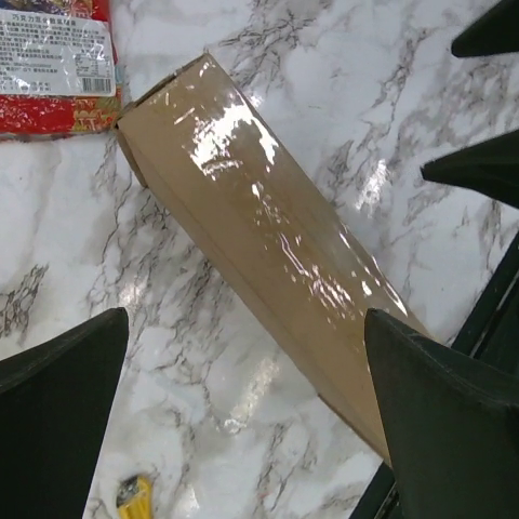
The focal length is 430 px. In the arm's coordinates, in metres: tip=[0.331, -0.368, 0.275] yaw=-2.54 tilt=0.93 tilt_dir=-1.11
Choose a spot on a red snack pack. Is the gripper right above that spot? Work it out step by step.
Red snack pack: at (8, 69)
Going straight down, the gripper lands at: (208, 295)
Error right in the picture ≈ -0.161 m
Error up in the picture ≈ 0.182 m
Picture right, in the arm's axes = (cos(yaw), sin(yaw)) = (cos(-2.54), sin(-2.54)) = (-0.824, -0.566)
Picture up, in the arm's axes = (-sin(yaw), cos(yaw)) = (0.566, -0.824)
Move = error right × picture right + error up × picture up = -0.161 × (-0.824, -0.566) + 0.182 × (0.566, -0.824) = (0.236, -0.059) m
Goal = tip + move = (0.331, -0.368) + (0.236, -0.059) = (0.567, -0.427) m
Distance to move = √(0.236² + (-0.059)²) = 0.243 m
Lined up (within 0.02 m)? 0.243 ≥ 0.02, so no
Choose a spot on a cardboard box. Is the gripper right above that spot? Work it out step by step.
Cardboard box: at (198, 145)
Going straight down, the gripper lands at: (208, 295)
Error right in the picture ≈ -0.014 m
Error up in the picture ≈ 0.080 m
Picture right, in the arm's axes = (cos(yaw), sin(yaw)) = (cos(-2.54), sin(-2.54)) = (-0.824, -0.566)
Picture up, in the arm's axes = (-sin(yaw), cos(yaw)) = (0.566, -0.824)
Move = error right × picture right + error up × picture up = -0.014 × (-0.824, -0.566) + 0.080 × (0.566, -0.824) = (0.057, -0.058) m
Goal = tip + move = (0.331, -0.368) + (0.057, -0.058) = (0.388, -0.426) m
Distance to move = √(0.057² + (-0.058)²) = 0.081 m
Lined up (within 0.02 m)? 0.081 ≥ 0.02, so no
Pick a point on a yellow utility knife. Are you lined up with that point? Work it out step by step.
Yellow utility knife: at (133, 502)
Going straight down, the gripper lands at: (208, 295)
Error right in the picture ≈ -0.068 m
Error up in the picture ≈ -0.187 m
Picture right, in the arm's axes = (cos(yaw), sin(yaw)) = (cos(-2.54), sin(-2.54)) = (-0.824, -0.566)
Picture up, in the arm's axes = (-sin(yaw), cos(yaw)) = (0.566, -0.824)
Move = error right × picture right + error up × picture up = -0.068 × (-0.824, -0.566) + (-0.187) × (0.566, -0.824) = (-0.050, 0.193) m
Goal = tip + move = (0.331, -0.368) + (-0.050, 0.193) = (0.281, -0.175) m
Distance to move = √((-0.050)² + 0.193²) = 0.199 m
Lined up (within 0.02 m)? 0.199 ≥ 0.02, so no
